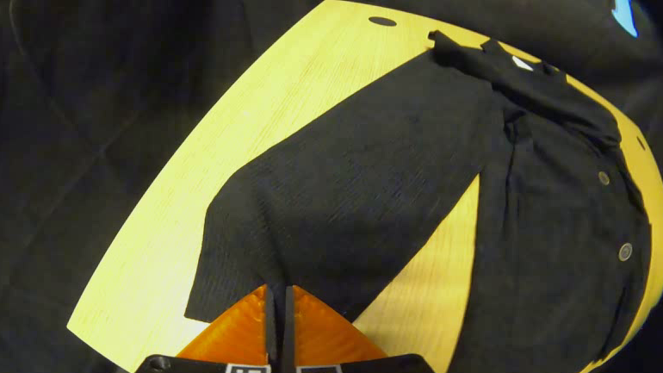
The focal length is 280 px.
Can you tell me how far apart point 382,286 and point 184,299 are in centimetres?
11.5

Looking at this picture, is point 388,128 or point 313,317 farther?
point 388,128

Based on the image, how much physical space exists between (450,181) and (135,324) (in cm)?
24.1

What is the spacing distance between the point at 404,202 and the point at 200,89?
566 millimetres

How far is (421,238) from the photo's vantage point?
168mm

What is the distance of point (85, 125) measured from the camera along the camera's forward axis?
27.0 centimetres

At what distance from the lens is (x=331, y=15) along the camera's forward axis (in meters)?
0.40

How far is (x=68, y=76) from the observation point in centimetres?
20.7

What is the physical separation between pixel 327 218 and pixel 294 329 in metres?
0.09

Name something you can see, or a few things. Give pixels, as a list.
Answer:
- shirt [544, 232]

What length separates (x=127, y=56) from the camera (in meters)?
0.30

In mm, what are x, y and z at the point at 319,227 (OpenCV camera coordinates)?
(-7, 29, 164)

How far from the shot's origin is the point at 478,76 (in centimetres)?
28.4

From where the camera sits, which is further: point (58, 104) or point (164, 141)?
point (164, 141)

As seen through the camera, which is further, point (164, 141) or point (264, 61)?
point (164, 141)

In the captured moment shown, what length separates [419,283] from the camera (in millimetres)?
151

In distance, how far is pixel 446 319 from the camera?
0.14 m

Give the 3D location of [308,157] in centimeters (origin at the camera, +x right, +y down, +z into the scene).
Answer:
(-1.6, -2.4, 19.3)
